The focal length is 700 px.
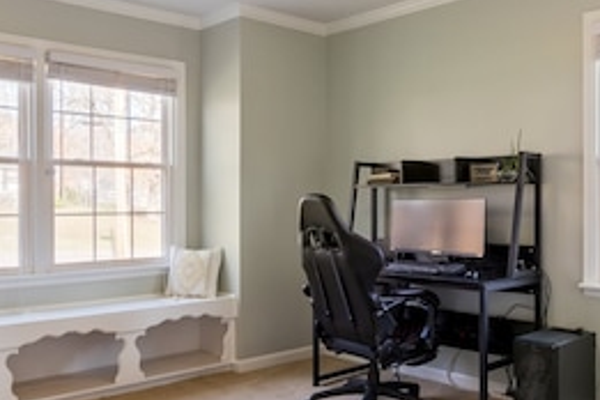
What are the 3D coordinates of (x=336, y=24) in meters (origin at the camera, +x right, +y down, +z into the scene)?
(0.27, -1.27, 5.03)

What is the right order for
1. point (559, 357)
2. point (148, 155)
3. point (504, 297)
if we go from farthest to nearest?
point (148, 155) > point (504, 297) > point (559, 357)

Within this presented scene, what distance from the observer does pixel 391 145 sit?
4.67 metres

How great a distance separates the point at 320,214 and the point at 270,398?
120 centimetres

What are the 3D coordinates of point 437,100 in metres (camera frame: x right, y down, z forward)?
(0.87, -0.63, 4.37)

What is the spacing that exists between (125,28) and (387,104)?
71.2 inches

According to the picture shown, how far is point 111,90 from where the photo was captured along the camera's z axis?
4567 millimetres

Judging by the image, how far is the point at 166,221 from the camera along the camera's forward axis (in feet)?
15.9

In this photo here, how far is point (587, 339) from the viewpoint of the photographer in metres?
3.44

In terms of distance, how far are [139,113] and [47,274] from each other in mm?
1214

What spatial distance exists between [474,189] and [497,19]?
3.30ft

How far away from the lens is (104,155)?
4.53 m

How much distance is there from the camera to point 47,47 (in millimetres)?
4255

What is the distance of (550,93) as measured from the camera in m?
3.78

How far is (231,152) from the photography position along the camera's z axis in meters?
4.71

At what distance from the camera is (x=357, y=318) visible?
11.7ft

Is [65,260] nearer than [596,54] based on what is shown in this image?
No

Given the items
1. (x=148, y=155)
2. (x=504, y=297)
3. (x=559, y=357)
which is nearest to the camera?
(x=559, y=357)

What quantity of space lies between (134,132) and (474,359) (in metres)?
2.63

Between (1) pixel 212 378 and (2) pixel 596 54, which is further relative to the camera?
(1) pixel 212 378

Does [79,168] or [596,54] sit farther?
[79,168]

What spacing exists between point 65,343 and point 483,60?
10.0ft

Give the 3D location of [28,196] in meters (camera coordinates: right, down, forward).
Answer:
(-1.62, -0.02, 4.21)
